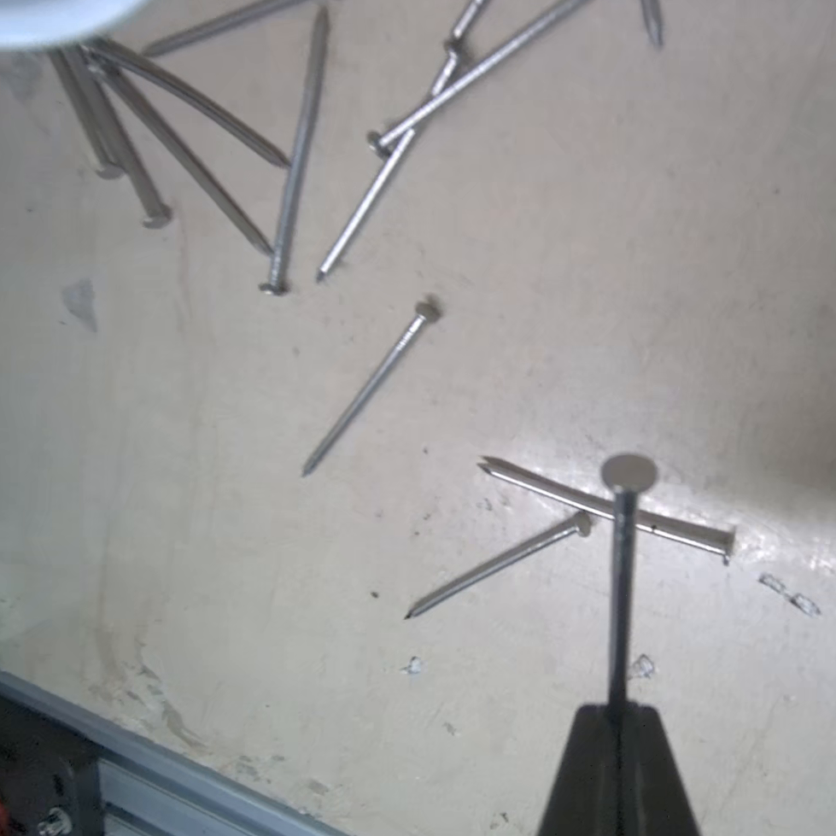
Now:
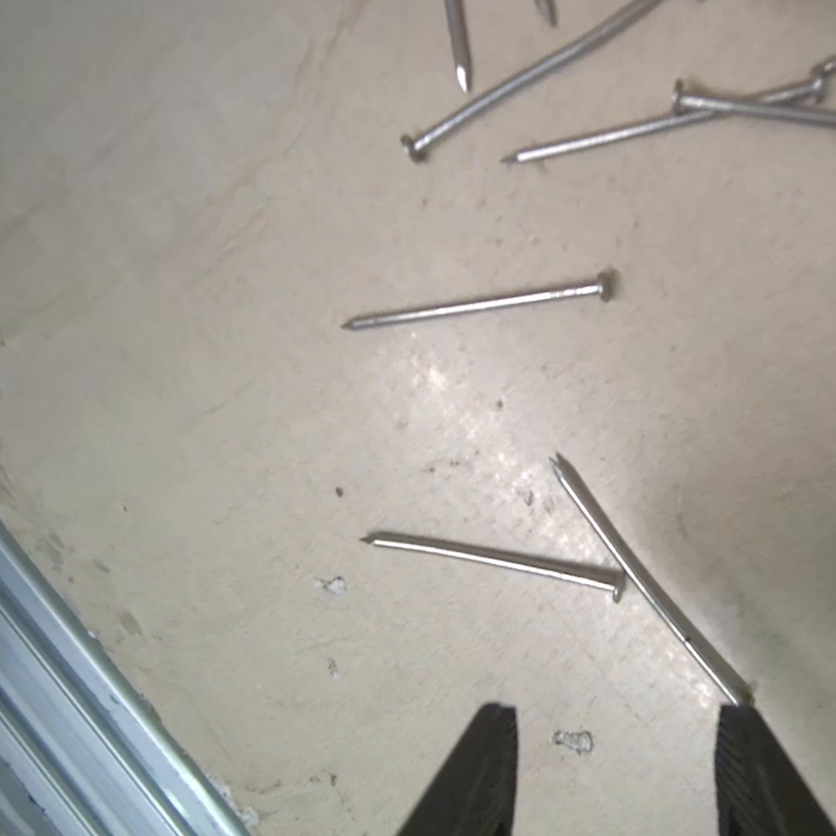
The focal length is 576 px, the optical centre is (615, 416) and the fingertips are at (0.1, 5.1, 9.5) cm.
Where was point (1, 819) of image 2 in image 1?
out of view
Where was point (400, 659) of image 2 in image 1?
[488, 690]
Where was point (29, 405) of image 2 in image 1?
[178, 675]
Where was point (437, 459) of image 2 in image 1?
[415, 522]
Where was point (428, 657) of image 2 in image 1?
[503, 675]
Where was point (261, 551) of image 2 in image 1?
[357, 674]
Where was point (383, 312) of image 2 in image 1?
[319, 445]
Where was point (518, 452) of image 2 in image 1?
[459, 476]
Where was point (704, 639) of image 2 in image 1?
[671, 519]
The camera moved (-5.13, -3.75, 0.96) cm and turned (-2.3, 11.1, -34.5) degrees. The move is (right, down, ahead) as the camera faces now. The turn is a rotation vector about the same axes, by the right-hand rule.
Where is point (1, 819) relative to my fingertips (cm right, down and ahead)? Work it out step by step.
Same point in image 1: out of view, so can't triangulate
Estimated depth ≈ 19.9 cm
Right of the camera ≈ -21.3 cm
Down from the camera ≈ 13.0 cm
From the fingertips = (right, down, depth) − fingertips = (-21.3, 13.0, 19.9) − (0.1, 5.1, 9.5) = (-21.4, 7.9, 10.4) cm
Would closing now pinch that exact spot? no
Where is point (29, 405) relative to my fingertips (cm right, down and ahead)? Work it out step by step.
Same point in image 1: (178, 675)
Lens distortion: small, but non-square pixels can throw off triangulation
Estimated depth ≈ 18.5 cm
Right of the camera = (x − centre x) × depth / focal length = (29 − 615) × 18.5 / 576 = -18.8 cm
Down from the camera = (y − centre y) × depth / focal length = (405 − 416) × 18.5 / 576 = -0.4 cm
From the fingertips = (right, down, depth) − fingertips = (-18.8, -0.4, 18.5) − (0.1, 5.1, 9.5) = (-18.9, -5.5, 9.0) cm
Would closing now pinch that exact spot? no
